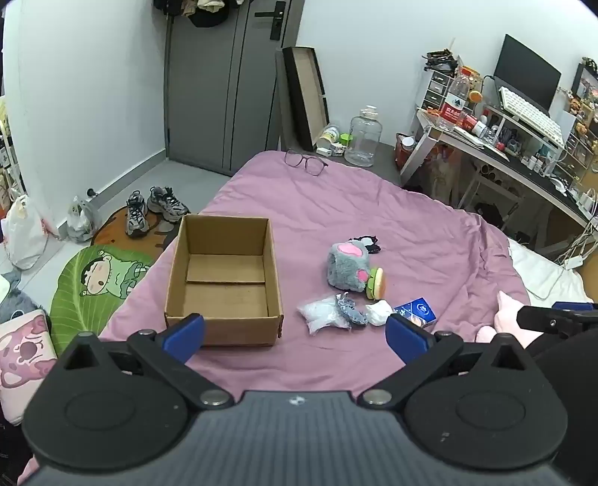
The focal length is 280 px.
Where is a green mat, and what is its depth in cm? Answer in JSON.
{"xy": [97, 284], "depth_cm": 89.0}
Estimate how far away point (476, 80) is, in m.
0.814
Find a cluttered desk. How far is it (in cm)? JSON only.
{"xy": [515, 149], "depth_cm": 86.6}
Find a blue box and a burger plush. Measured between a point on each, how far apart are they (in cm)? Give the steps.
Blue box: at (418, 312), depth ≈ 45.0 cm
Burger plush: at (376, 287), depth ≈ 46.9 cm
Offset across the image ≈ 8.8 cm
Depth offset = 46.9 - 45.0 = 1.9 cm
Straight-line distance = √(offset across the image² + depth offset²) = √(8.8² + 1.9²) = 9.0 cm
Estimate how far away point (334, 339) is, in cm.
42.8
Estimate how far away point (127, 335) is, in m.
0.359
